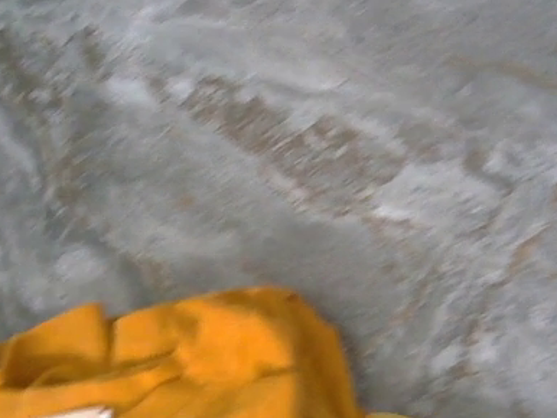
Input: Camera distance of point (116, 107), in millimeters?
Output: 320 millimeters
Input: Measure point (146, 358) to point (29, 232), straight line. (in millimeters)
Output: 128 millimeters
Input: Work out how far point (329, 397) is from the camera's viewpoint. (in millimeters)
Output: 221 millimeters
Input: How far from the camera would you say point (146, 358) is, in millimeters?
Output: 240 millimeters
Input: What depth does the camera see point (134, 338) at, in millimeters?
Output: 246 millimeters
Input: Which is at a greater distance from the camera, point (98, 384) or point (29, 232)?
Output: point (29, 232)
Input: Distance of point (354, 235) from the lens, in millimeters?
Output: 262 millimeters
